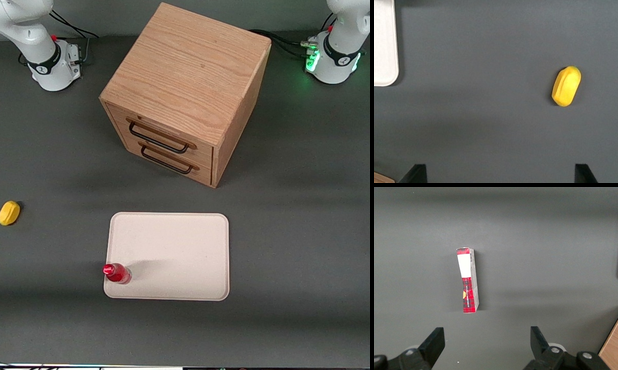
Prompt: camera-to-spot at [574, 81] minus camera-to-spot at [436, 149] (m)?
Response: -0.10 m.

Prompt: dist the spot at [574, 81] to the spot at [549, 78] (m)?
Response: 0.06 m.

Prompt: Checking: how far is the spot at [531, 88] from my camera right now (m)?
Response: 0.53 m.

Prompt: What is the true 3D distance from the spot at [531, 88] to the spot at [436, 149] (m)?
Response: 0.25 m.

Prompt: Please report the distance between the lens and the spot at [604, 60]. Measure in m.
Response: 0.51 m.

